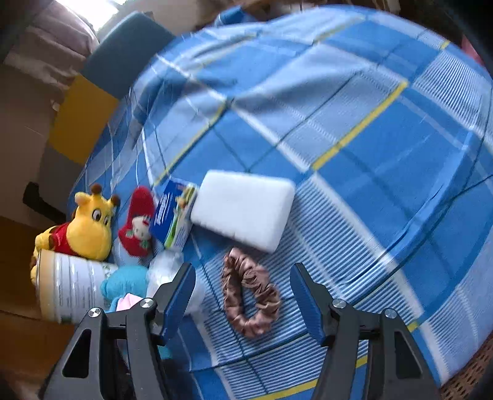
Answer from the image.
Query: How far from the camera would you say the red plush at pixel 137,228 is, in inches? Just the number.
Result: 9
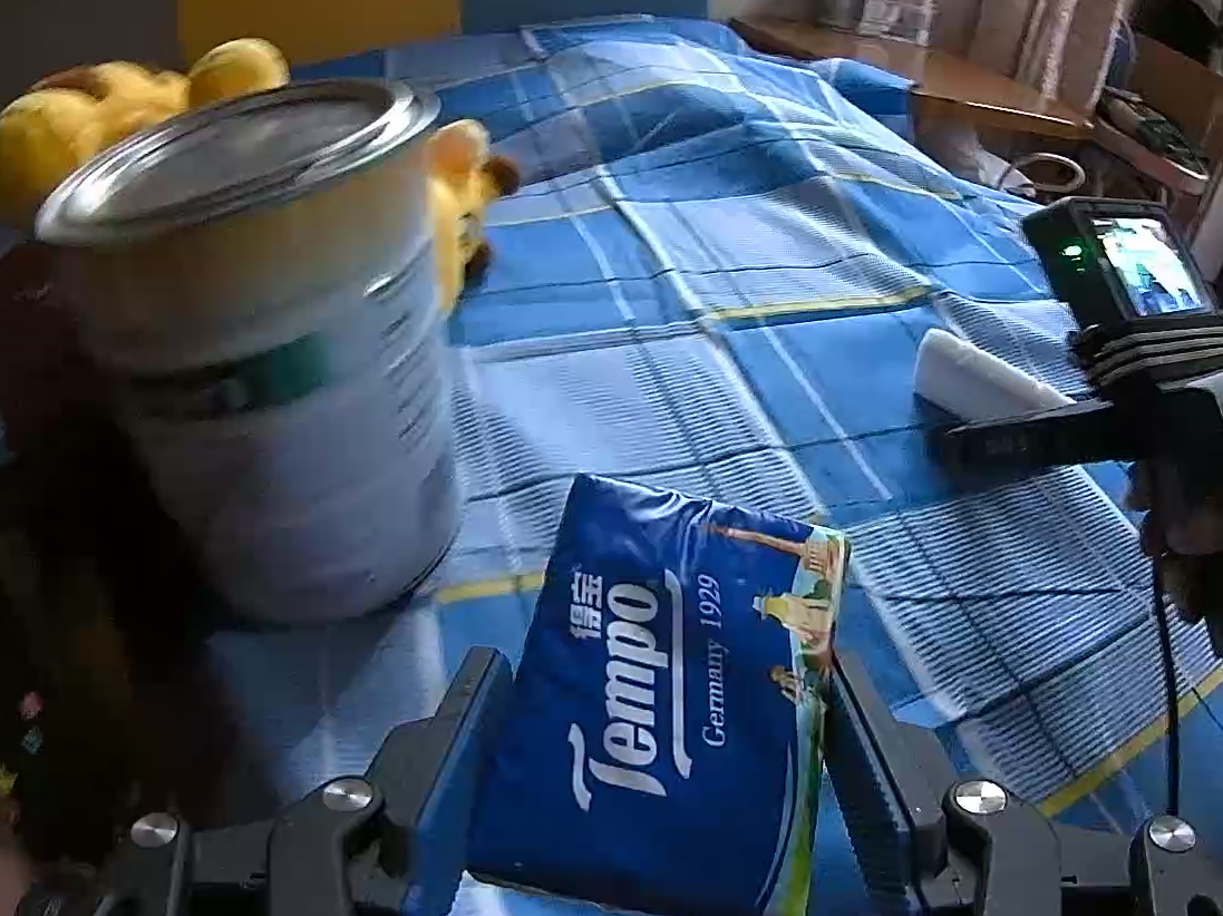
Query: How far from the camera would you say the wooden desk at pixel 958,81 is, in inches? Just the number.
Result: 38
